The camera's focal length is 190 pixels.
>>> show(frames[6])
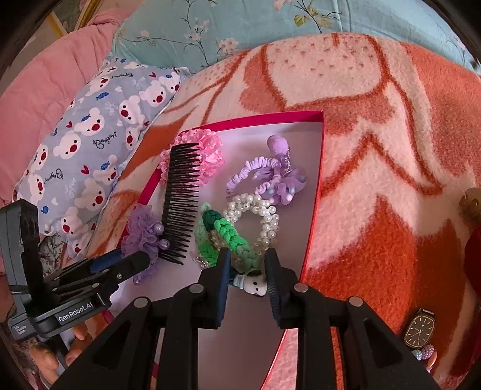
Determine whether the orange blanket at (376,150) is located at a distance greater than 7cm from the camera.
Yes.
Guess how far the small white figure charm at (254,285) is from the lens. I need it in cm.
Approx. 11.2cm.
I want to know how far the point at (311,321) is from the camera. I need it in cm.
Approx. 5.4cm.
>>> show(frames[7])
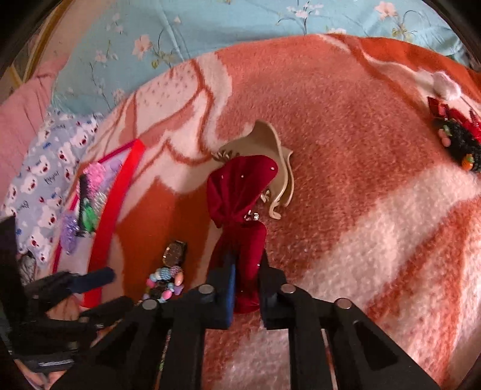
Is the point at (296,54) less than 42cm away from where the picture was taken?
Yes.
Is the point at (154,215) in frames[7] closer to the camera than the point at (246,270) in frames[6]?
No.
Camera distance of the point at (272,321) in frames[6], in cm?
Approx. 11.2cm.
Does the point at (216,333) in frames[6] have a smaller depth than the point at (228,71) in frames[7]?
Yes.
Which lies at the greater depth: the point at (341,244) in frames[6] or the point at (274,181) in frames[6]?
The point at (274,181) in frames[6].
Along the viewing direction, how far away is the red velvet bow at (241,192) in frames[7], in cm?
Approx. 14.2cm.
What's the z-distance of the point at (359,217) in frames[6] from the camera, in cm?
Approx. 13.1cm.
